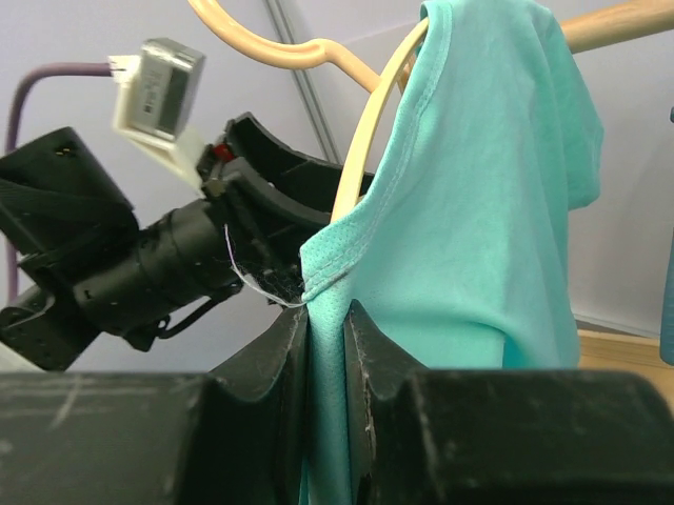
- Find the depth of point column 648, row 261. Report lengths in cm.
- approx. 66.3 cm
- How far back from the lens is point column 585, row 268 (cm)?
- approx. 75.1 cm
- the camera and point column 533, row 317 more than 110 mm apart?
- yep
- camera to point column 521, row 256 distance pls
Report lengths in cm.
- approx. 19.0 cm
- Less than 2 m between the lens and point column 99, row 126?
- yep
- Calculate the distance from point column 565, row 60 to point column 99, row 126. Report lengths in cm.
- approx. 74.8 cm
